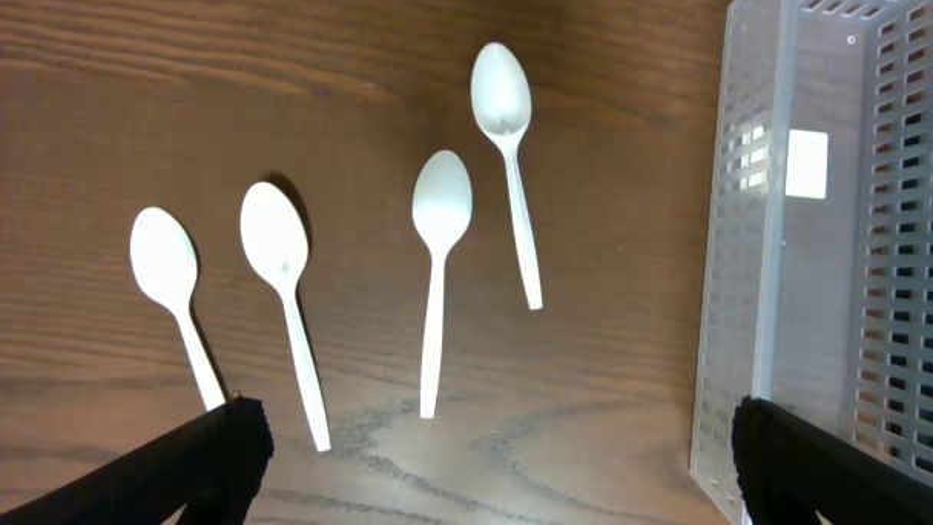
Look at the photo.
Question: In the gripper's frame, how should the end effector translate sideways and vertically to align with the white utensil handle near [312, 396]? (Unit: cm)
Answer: left by 11.3 centimeters, then down by 14.6 centimeters

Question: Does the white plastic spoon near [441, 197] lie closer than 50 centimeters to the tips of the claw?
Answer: yes

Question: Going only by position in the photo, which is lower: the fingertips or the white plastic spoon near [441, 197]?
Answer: the fingertips

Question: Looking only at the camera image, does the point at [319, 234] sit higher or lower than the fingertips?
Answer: higher

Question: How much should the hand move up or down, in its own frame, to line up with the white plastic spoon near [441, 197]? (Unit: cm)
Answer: down by 3.7 centimeters

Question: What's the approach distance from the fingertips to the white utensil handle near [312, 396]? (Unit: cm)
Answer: about 16.6 centimeters

